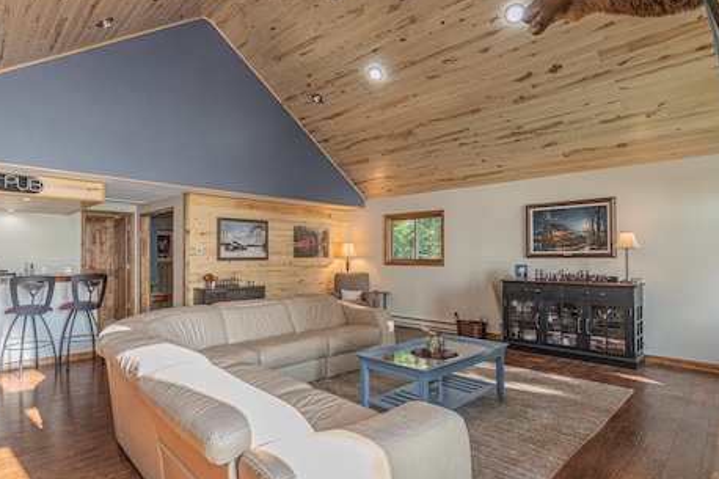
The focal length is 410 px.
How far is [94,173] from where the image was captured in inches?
180

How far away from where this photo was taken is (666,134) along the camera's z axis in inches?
194

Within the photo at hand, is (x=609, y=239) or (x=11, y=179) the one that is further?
(x=609, y=239)

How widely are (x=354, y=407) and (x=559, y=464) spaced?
150cm

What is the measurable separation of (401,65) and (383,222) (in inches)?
139

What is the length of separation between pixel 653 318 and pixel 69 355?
24.0ft

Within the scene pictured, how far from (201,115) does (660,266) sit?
243 inches

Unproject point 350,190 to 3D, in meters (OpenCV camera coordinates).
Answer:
(-0.21, -0.91, 8.05)

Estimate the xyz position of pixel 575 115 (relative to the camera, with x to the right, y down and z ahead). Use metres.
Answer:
(2.43, -1.39, 5.00)

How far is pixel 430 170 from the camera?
22.4ft

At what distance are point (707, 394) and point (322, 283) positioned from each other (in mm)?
5700

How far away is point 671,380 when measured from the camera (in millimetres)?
4564

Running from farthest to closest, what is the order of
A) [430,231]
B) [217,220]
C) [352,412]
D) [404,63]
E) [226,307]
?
1. [430,231]
2. [217,220]
3. [404,63]
4. [226,307]
5. [352,412]

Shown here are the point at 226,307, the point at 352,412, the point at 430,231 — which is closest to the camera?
the point at 352,412

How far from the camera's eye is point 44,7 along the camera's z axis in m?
3.26

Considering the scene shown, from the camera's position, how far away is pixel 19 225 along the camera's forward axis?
18.4ft

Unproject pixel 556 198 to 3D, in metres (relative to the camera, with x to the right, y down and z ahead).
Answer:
(2.75, -0.55, 6.13)

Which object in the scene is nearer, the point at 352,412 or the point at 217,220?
the point at 352,412

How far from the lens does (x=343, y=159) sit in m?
7.35

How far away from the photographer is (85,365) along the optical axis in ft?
15.6

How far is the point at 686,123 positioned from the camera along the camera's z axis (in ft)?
15.5

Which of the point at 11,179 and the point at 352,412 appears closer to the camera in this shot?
the point at 352,412

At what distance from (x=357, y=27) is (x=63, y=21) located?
9.54 ft
